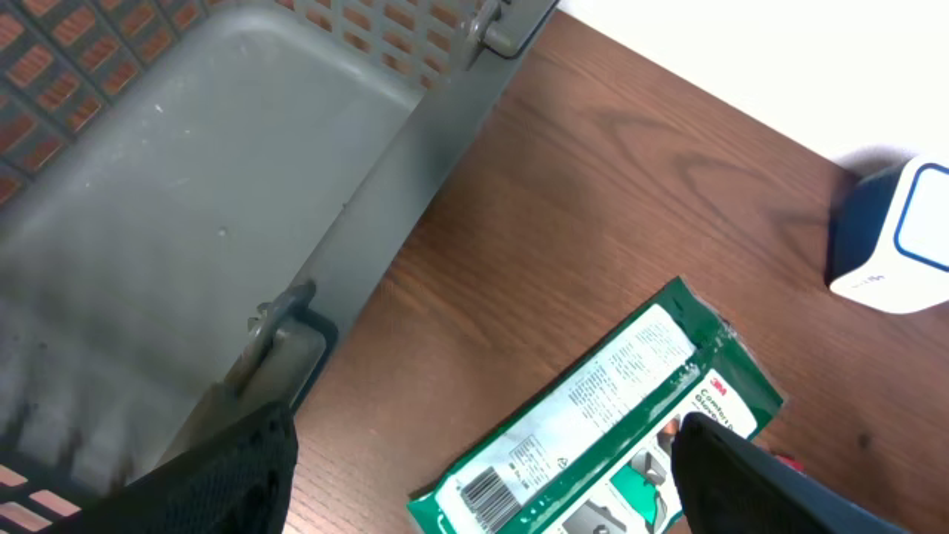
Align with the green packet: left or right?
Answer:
right
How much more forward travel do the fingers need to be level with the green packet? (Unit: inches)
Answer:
7.2 in
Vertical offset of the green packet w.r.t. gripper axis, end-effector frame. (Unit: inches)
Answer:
down: 8.7 in
